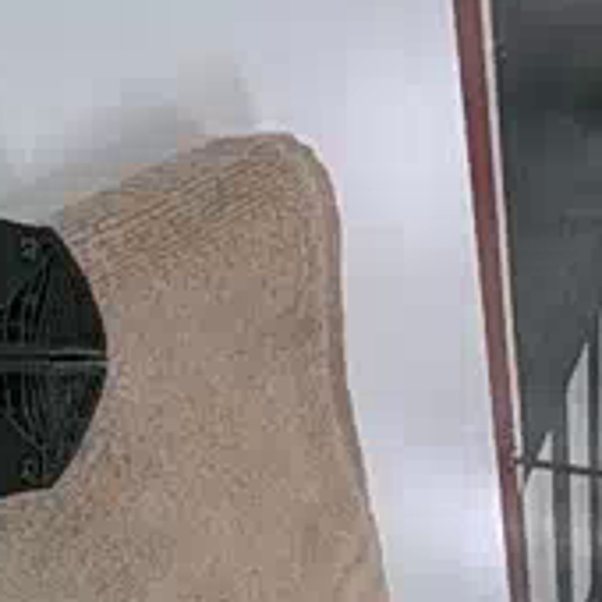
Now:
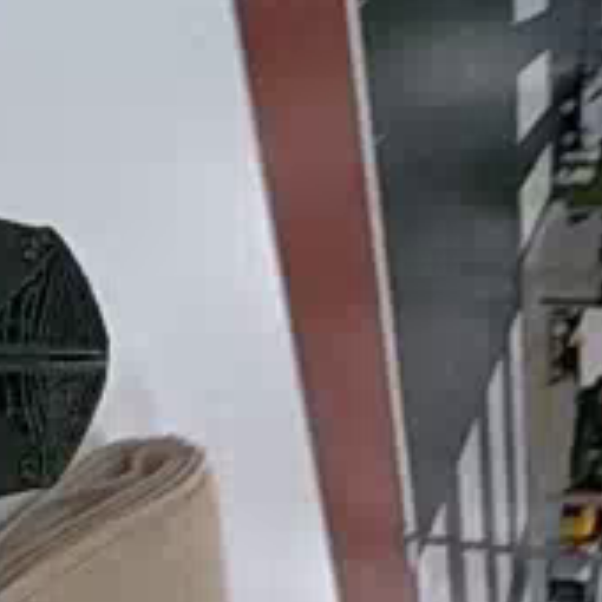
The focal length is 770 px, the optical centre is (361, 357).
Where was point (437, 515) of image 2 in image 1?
[545, 440]
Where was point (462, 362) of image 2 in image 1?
[574, 284]
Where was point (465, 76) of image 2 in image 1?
out of view
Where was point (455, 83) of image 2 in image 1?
out of view
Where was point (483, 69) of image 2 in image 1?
out of view
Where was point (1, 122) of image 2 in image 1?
out of view
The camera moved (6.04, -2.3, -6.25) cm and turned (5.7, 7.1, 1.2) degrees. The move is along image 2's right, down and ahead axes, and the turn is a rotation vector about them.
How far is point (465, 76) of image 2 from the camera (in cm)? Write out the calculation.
In image 1: out of view, so can't triangulate
Estimated depth ≈ 449.2 cm
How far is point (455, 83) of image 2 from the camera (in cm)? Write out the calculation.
In image 1: out of view, so can't triangulate
Estimated depth ≈ 427.2 cm
